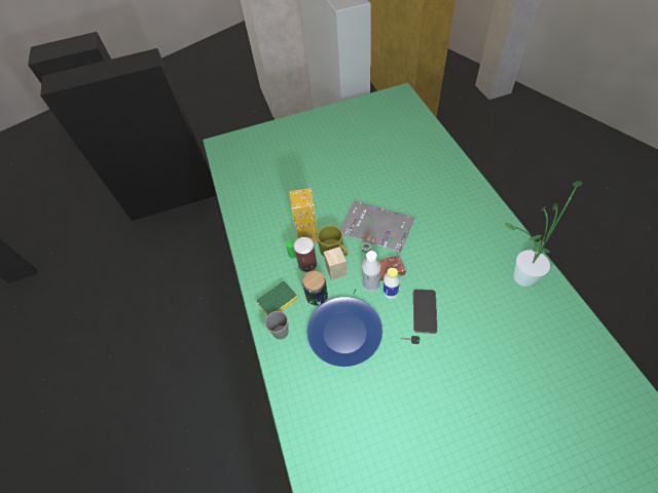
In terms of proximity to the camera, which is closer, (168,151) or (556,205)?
(556,205)

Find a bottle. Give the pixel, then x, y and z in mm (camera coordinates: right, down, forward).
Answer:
[371,272], at (130, 80, 1279)

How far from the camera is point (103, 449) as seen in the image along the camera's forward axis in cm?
198.7

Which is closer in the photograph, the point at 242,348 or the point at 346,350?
the point at 346,350

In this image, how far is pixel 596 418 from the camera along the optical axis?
1110 millimetres

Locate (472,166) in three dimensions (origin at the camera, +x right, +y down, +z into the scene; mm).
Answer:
(571, -317, 1669)

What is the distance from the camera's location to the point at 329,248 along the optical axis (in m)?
1.412

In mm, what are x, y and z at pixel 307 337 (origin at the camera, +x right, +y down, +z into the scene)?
(-64, 277, 1278)

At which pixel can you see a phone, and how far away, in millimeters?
[425, 311], 1315 millimeters

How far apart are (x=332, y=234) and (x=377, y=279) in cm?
25.9

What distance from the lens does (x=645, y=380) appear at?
1156 millimetres

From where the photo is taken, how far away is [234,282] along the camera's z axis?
246.9 cm

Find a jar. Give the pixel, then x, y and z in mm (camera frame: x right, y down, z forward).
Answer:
[315, 288], at (-42, 127, 1277)

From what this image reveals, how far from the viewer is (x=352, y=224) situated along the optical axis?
1.533 m

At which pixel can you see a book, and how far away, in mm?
[377, 226], 1519 mm

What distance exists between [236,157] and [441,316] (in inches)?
42.45

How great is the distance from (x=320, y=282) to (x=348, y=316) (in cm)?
14.7

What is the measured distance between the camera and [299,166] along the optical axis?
5.714 feet

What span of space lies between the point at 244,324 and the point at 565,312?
1.589 meters

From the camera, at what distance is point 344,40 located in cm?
179.6

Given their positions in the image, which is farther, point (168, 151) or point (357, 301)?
point (168, 151)
